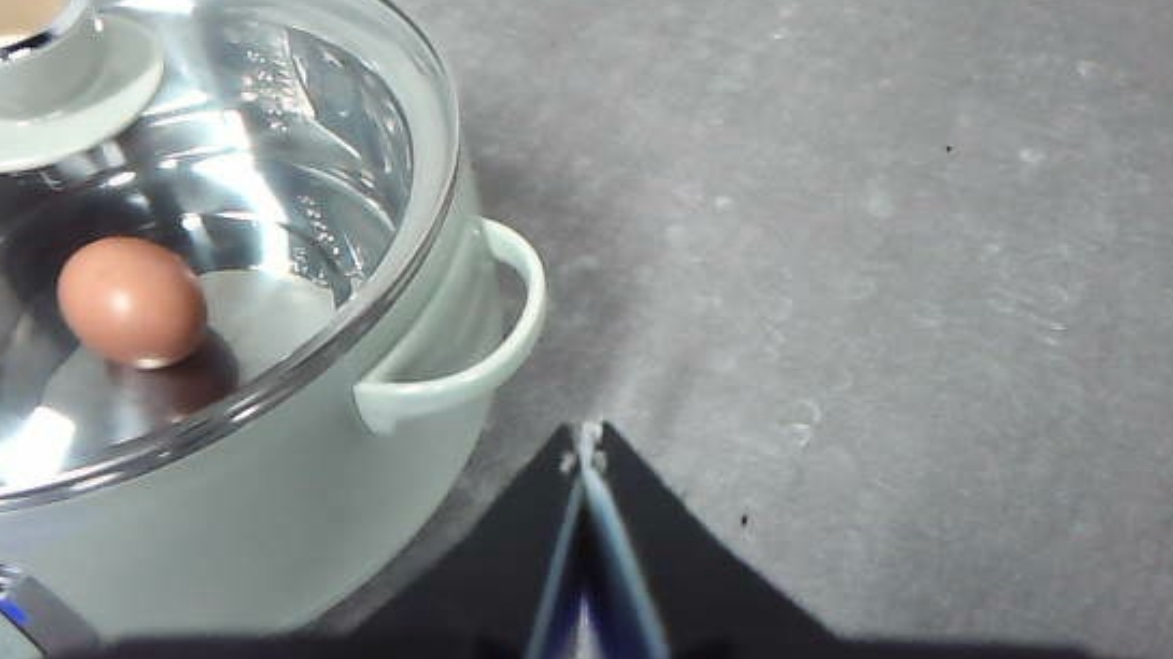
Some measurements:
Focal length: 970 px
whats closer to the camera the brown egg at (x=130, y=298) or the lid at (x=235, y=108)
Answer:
Pretty sure it's the brown egg.
